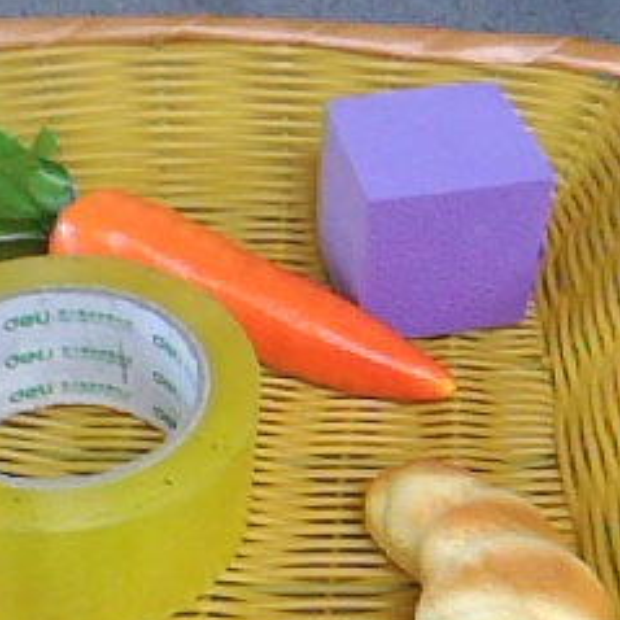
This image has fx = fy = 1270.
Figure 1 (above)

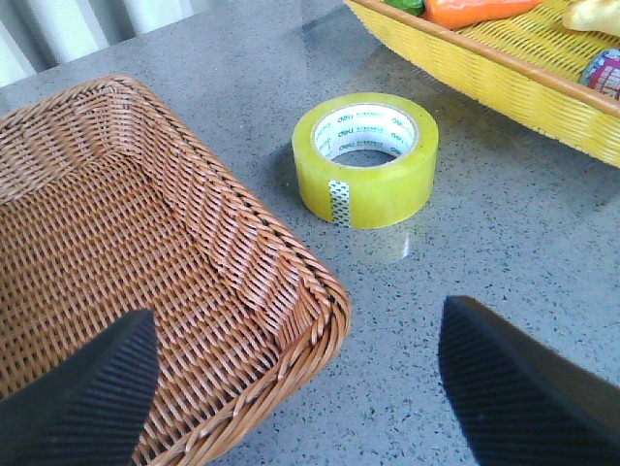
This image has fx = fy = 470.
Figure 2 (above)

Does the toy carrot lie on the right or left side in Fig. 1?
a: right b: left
b
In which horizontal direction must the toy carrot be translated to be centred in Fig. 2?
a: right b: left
b
